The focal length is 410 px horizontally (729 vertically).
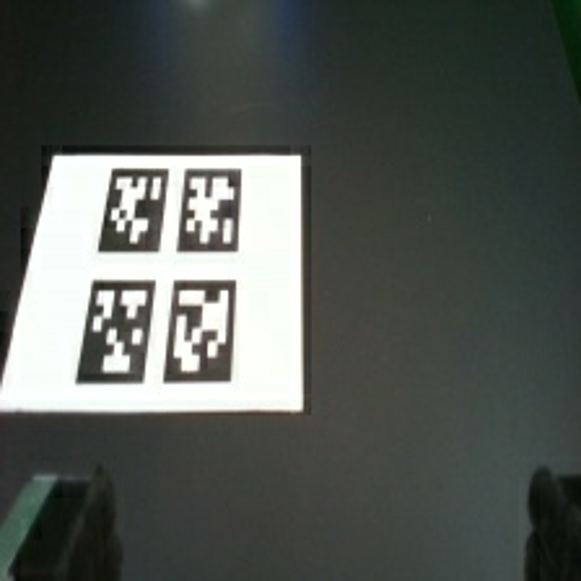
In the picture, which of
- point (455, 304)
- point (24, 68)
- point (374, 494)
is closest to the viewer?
point (374, 494)

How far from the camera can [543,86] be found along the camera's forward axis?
37.2 centimetres

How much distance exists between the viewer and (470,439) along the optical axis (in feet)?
0.906

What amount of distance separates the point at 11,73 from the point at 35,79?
0.024 meters

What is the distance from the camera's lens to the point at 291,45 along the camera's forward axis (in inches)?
15.37

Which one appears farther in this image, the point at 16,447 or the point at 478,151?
the point at 478,151

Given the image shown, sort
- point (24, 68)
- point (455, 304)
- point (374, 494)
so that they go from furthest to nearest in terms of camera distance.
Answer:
point (24, 68) > point (455, 304) > point (374, 494)

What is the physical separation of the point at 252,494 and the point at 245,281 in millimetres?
92

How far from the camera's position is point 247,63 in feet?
1.257

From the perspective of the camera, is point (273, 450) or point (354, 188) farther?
point (354, 188)

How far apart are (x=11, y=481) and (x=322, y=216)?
24.2 cm

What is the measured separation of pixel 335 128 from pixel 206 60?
12.8 cm

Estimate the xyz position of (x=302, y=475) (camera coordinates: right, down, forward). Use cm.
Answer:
(0.5, 7.0, 27.0)

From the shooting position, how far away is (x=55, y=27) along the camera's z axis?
39.9 cm

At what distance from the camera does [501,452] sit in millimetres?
273

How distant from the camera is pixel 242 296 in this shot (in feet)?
1.016

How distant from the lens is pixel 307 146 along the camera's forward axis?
13.91 inches

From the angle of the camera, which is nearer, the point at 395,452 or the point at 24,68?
the point at 395,452

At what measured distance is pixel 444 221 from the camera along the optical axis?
329 millimetres

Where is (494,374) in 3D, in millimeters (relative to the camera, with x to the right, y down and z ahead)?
(140, 35, 290)

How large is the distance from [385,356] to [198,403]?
13.3 centimetres

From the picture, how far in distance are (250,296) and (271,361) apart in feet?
0.114

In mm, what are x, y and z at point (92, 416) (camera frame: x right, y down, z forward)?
(-139, 50, 283)
